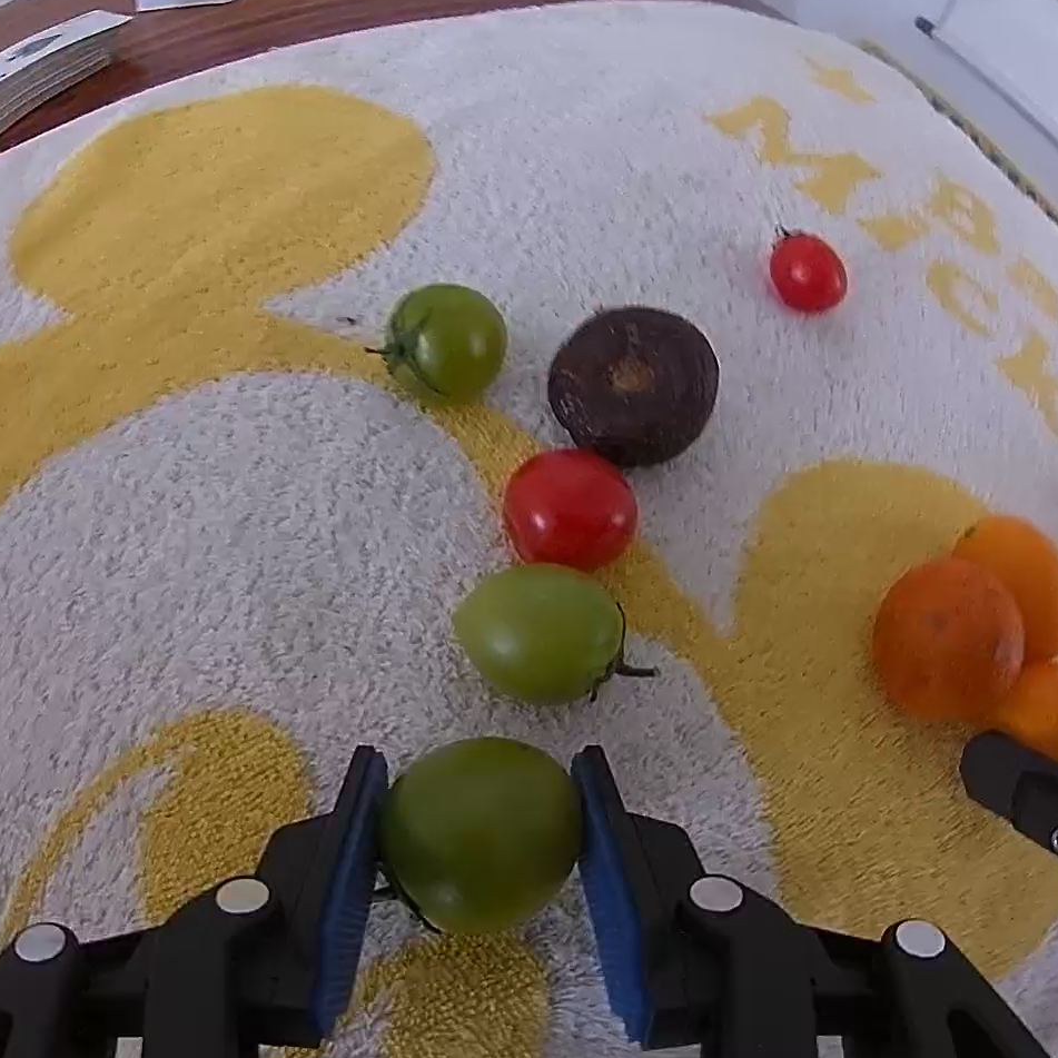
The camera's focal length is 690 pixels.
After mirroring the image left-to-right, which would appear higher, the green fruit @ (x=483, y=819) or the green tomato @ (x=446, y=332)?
the green tomato

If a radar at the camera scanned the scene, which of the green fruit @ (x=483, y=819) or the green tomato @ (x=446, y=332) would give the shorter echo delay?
the green fruit

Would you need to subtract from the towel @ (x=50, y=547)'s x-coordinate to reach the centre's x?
no

